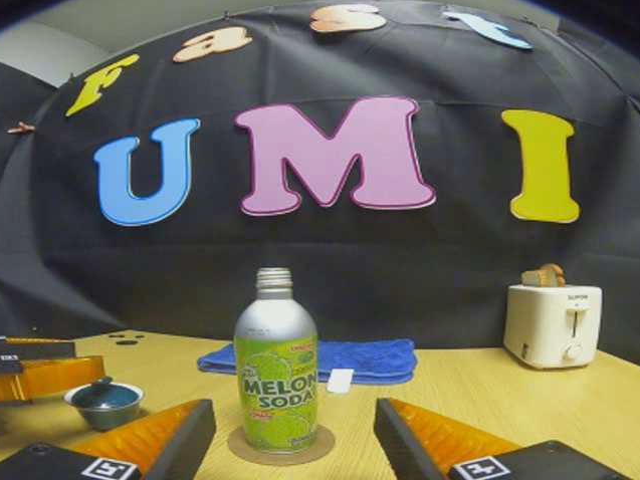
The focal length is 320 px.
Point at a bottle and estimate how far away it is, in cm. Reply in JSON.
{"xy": [277, 368], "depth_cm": 21.2}
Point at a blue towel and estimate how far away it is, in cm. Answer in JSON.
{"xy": [385, 361], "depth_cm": 43.0}
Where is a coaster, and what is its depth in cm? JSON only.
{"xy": [268, 458], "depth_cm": 23.0}
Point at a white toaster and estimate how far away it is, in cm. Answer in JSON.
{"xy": [555, 312], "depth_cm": 33.2}
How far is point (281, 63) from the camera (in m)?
0.521
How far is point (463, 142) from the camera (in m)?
0.462
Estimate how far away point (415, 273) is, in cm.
53.0
